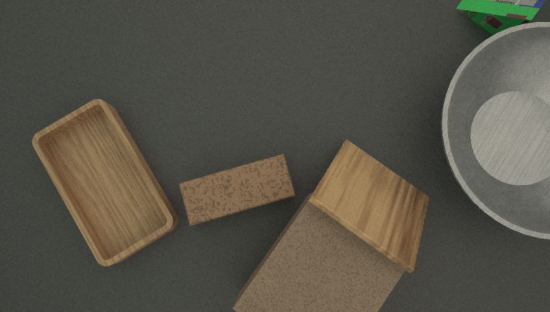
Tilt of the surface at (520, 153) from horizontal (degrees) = 0
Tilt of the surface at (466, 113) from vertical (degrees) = 49
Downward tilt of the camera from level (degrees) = 84
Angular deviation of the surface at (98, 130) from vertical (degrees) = 90
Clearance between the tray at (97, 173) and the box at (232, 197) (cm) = 1.0
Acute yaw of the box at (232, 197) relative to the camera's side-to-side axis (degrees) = 16
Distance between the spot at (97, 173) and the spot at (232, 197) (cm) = 9.5
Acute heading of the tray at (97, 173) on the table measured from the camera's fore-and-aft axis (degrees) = 32
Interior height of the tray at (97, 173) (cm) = 1.3
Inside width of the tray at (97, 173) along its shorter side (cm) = 4.6
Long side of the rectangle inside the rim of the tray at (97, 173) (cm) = 9.0
